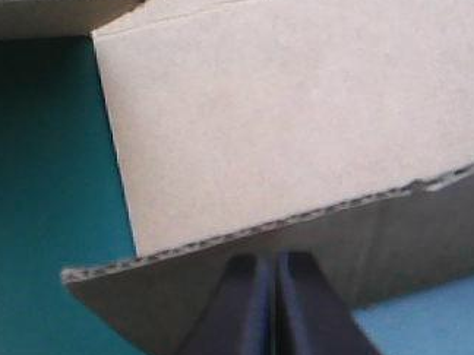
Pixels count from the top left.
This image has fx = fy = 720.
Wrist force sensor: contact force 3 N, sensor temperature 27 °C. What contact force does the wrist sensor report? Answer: The wrist sensor reports a contact force of 3 N.
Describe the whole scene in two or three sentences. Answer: An open cardboard box fills most of the view, with its flaps spread out and a plain tan surface showing. A teal surface is visible to the left, and a lighter blue area shows at the lower right. Two blurry dark gripper fingers reach in from the bottom edge.
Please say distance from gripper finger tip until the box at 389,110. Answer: 0.122 metres.
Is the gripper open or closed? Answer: The gripper looks closed or nearly closed, with its two fingers close together.
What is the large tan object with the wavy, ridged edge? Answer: It is a cardboard box with its flaps open.
